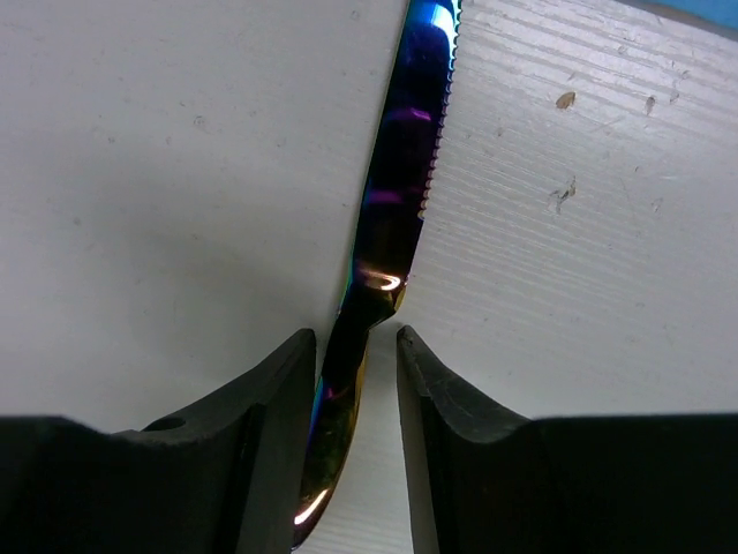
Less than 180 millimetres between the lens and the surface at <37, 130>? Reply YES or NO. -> YES
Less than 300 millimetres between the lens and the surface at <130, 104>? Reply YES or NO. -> YES
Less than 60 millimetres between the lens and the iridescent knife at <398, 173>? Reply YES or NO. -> NO
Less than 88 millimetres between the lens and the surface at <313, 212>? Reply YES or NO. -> NO
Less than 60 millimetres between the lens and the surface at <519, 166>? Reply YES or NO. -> NO
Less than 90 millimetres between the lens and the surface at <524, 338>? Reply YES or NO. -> NO
